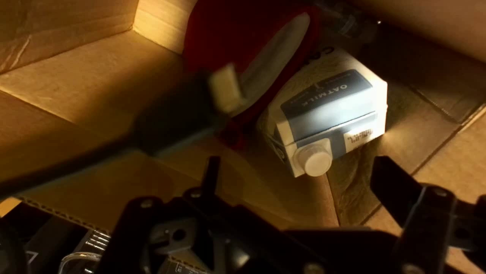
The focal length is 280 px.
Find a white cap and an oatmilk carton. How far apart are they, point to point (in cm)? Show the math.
White cap: at (314, 157), depth ≈ 23.2 cm
Oatmilk carton: at (323, 117), depth ≈ 23.1 cm
Gap across the image ≈ 3.4 cm
Depth gap = 23.2 − 23.1 = 0.1 cm
Straight-line distance = √(gap across the image² + depth gap²) = √(3.4² + 0.1²) = 3.4 cm
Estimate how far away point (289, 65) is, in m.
0.28
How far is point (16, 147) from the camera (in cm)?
16.8
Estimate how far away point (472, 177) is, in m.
0.18
